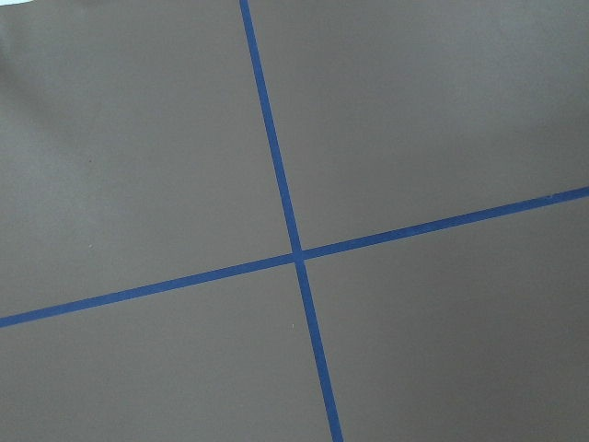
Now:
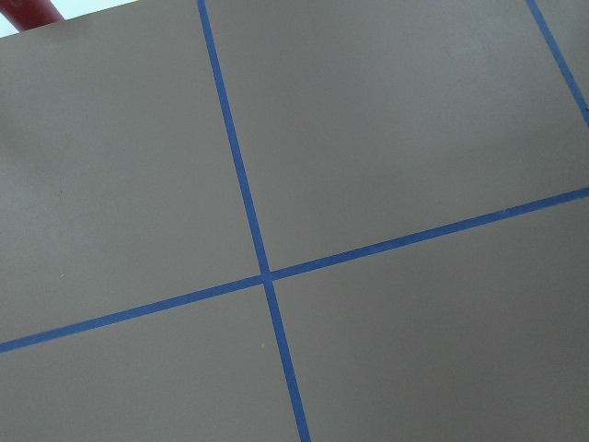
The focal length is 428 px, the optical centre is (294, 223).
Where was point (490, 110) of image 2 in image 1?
[540, 88]
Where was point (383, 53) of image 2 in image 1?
[427, 25]
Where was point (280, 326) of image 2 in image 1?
[310, 306]
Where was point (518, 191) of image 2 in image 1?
[567, 176]
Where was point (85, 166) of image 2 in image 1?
[114, 135]
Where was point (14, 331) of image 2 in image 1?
[41, 301]
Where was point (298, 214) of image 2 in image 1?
[333, 192]
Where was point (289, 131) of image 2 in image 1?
[325, 105]
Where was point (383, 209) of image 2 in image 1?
[422, 190]
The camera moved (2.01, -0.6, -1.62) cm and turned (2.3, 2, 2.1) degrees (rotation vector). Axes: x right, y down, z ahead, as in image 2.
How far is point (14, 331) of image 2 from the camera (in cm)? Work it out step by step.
Match in image 1: (41, 301)
Lens distortion: small
Corrected for the turn = (41, 301) rotated by (-2.3, -2, -2.1) degrees = (22, 331)
Disparity in x = 22 - 14 = 8 px, too small to triangulate
Depth: about 46.3 cm
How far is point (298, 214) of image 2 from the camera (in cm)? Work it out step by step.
Match in image 1: (333, 192)
Lens distortion: small
Corrected for the turn = (333, 192) rotated by (-2.3, -2, -2.1) degrees = (317, 208)
Disparity in x = 317 - 298 = 19 px
Pixels from centre = 317 - 294 = 23 px
Depth = (focal length * move right - pixels from centre * move ahead) / disparity = (428 * 2.01 - 23 * (-1.62)) / 19 = (860.28 - (-37.26)) / 19 = 897.54 / 19 = 47.2 cm
